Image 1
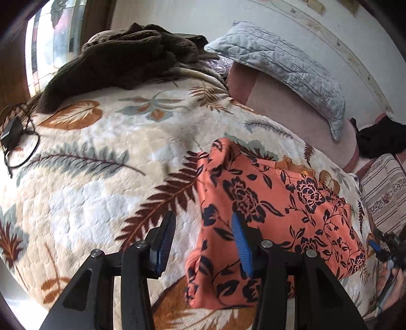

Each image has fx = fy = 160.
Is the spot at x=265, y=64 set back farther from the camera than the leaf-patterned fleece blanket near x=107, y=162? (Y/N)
Y

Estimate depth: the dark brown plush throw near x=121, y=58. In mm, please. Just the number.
285

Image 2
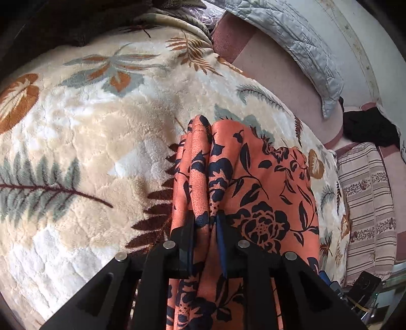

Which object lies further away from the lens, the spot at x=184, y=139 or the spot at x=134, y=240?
spot at x=184, y=139

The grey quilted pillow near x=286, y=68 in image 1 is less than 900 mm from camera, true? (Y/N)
Y

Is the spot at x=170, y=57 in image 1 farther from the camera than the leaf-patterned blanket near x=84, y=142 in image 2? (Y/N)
Y

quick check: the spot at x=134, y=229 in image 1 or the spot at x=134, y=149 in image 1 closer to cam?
spot at x=134, y=229 in image 1

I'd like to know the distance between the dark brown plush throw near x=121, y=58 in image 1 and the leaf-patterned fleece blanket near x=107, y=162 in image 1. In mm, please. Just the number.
308

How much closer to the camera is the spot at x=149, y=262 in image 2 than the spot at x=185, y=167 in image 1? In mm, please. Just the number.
175

